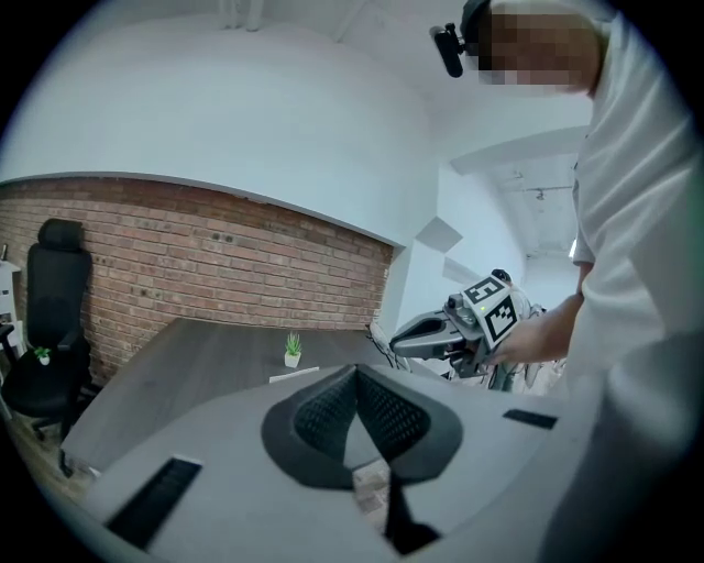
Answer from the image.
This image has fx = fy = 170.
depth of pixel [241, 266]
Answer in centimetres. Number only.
79

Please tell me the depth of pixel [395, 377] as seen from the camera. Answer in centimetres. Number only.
9

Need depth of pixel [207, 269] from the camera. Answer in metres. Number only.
0.70

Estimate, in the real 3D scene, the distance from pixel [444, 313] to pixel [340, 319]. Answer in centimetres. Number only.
90

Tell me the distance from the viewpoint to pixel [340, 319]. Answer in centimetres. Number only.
111

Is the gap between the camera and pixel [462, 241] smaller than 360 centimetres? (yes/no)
Yes.

